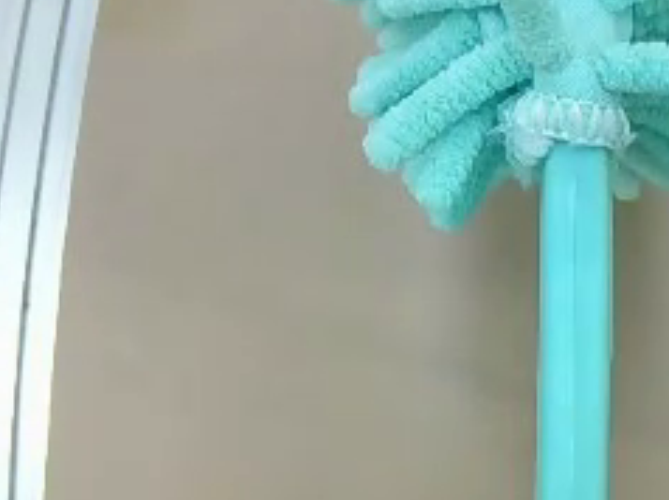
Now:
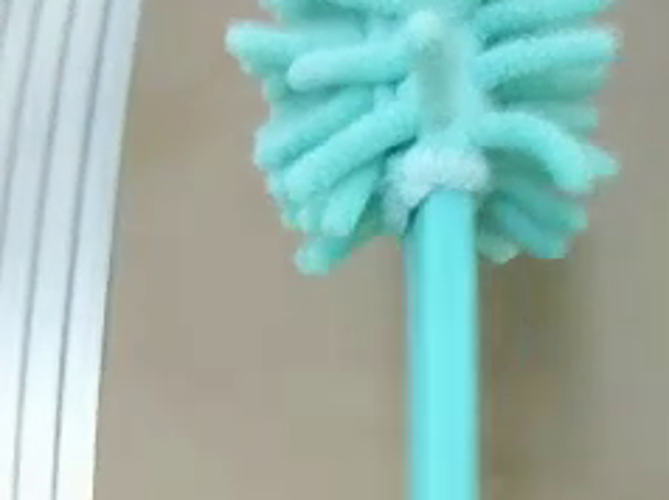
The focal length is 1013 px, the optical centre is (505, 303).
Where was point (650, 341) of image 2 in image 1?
[664, 257]
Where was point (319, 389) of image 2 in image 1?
[292, 286]
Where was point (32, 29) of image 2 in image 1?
out of view
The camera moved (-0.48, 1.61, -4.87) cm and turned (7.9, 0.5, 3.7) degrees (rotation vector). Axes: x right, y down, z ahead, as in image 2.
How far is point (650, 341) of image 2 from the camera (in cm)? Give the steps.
Match in image 1: (664, 257)
Lens distortion: small
Without the rotation = (664, 257) rotated by (-7.9, -0.5, -3.7) degrees = (657, 387)
Disparity in y = 387 - 341 = 46 px
Pixels from centre = 387 - 303 = 84 px
Depth = (focal length * move down - pixels from centre * move ahead) / disparity = (1013 * 1.61 - 84 * (-4.87)) / 46 = (1630.93 - (-409.08)) / 46 = 2040.01 / 46 = 44.3 cm
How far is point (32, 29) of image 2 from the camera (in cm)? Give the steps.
Match in image 1: out of view, so can't triangulate
Depth ≈ 67.4 cm
